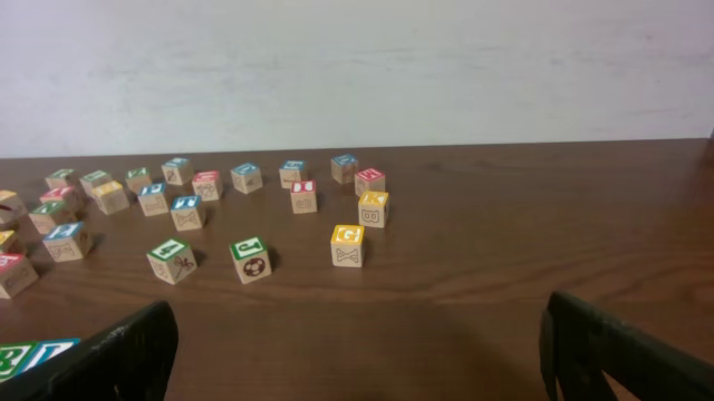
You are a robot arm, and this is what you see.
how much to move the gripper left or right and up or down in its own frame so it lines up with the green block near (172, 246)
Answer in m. Go 0.18 meters left and 0.12 meters down.
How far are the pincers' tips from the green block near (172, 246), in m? Something like 0.32 meters.
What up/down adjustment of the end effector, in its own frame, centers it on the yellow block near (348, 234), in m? The gripper should go 0.11 meters down.
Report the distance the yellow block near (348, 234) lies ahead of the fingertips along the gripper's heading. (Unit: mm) Approximately 239 millimeters.
